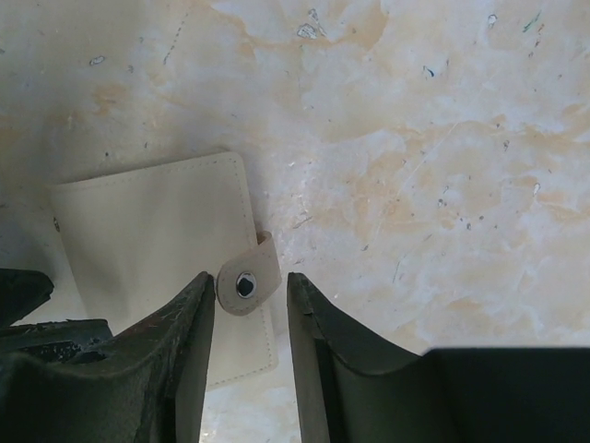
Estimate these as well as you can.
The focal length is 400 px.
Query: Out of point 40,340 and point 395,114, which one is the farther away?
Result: Point 395,114
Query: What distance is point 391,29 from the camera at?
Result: About 6.9in
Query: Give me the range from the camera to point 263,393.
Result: About 8.1in
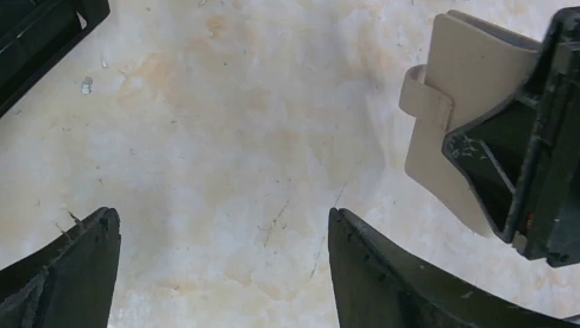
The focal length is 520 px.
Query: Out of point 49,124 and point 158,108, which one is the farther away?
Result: Point 158,108
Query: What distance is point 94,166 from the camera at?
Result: About 9.3in
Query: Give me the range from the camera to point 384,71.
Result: About 14.8in
